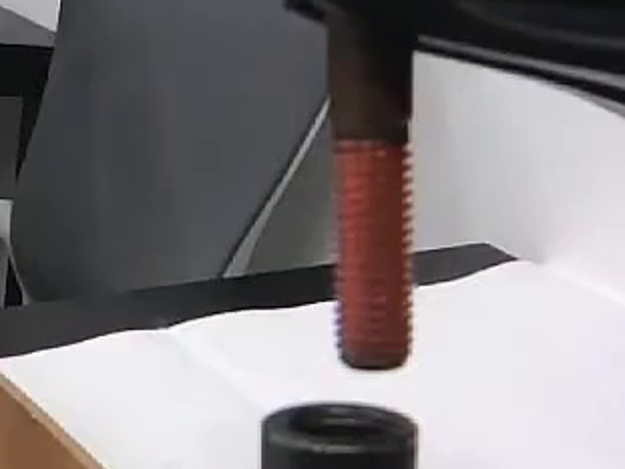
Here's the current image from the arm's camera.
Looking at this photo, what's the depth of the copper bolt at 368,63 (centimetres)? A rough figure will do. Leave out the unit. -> 10
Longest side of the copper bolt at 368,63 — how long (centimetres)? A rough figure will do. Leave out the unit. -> 4
